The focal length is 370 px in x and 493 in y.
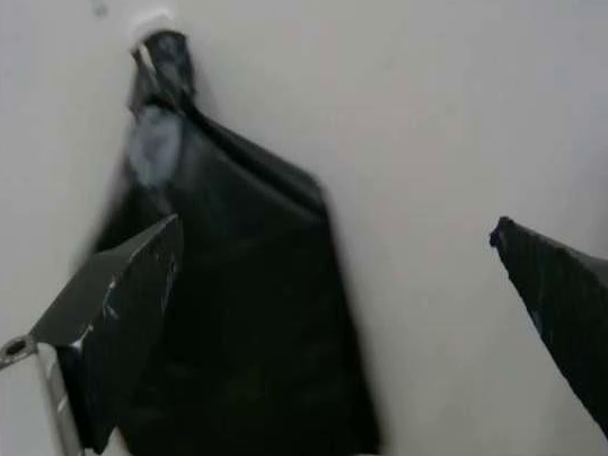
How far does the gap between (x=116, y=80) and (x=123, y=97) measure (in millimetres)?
15

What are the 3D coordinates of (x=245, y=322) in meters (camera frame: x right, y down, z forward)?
(-0.067, 0.081, 0.420)

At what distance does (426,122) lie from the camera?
15.60 inches

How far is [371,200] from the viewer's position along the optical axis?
1.370ft

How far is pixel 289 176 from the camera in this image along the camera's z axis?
377mm

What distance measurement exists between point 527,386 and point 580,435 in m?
0.093

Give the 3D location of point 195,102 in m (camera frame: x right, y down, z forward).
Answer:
(-0.119, -0.103, 0.399)

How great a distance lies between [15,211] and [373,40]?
45.1cm

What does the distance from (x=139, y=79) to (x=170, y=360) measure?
242 mm

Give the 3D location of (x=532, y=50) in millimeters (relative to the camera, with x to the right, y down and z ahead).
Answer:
(234, -136, 376)

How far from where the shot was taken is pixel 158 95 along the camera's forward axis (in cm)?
35.9

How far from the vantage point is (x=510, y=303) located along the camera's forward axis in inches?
17.31

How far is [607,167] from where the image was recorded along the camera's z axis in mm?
399

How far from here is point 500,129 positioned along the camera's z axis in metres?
0.394

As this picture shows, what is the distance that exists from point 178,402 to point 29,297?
222mm

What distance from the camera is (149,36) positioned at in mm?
380

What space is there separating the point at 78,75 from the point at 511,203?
496 millimetres

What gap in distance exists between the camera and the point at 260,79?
39.3cm
